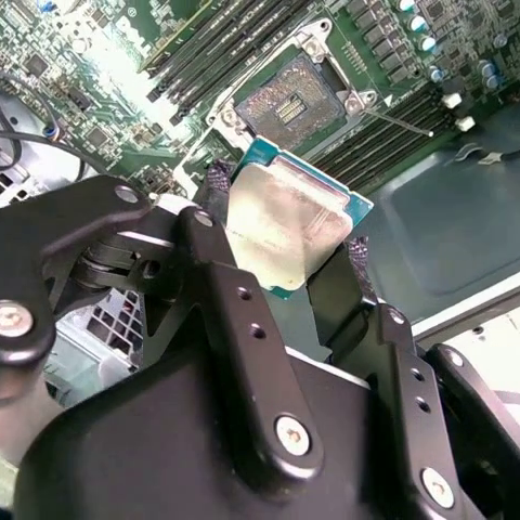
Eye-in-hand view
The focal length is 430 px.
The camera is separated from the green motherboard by two hundred eighty-two millimetres.
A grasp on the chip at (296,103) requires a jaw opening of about fifty-seven millimetres.
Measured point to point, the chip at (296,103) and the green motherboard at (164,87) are eighty-nine millimetres apart.
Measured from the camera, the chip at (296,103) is two hundred ninety-three millimetres away.
